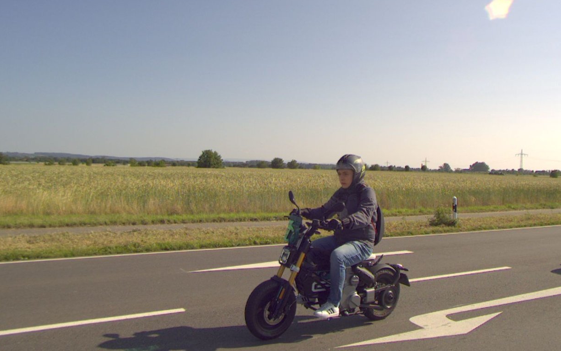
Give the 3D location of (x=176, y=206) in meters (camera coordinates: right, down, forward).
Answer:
(-4.18, 1.18, 18.14)

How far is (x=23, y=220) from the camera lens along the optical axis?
13795mm

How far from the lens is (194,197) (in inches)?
742

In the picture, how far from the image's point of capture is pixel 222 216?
654 inches

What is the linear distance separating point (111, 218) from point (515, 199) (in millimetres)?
23041

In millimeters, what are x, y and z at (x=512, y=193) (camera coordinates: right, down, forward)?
(14706, 1073, 28680)

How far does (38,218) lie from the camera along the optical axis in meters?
14.1

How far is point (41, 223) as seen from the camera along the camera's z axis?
13.9m

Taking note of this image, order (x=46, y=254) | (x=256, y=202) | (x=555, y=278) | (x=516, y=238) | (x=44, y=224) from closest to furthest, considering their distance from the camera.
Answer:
(x=555, y=278)
(x=46, y=254)
(x=516, y=238)
(x=44, y=224)
(x=256, y=202)

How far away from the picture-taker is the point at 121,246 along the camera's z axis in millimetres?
9020

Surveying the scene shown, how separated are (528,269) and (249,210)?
11334 mm

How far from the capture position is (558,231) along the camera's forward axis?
1330 centimetres

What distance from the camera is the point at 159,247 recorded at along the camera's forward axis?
9140mm

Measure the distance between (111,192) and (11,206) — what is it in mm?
3421

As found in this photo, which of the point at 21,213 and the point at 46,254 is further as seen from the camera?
the point at 21,213

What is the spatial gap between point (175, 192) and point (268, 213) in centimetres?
446

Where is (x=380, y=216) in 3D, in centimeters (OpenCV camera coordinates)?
(98, 39, 447)

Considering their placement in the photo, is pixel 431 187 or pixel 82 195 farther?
pixel 431 187

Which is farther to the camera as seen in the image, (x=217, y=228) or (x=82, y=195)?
(x=82, y=195)

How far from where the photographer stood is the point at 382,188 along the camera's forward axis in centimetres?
460

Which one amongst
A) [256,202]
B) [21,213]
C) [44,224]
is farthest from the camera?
[256,202]

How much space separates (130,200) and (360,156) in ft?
48.6

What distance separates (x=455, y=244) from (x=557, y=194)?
2604 centimetres
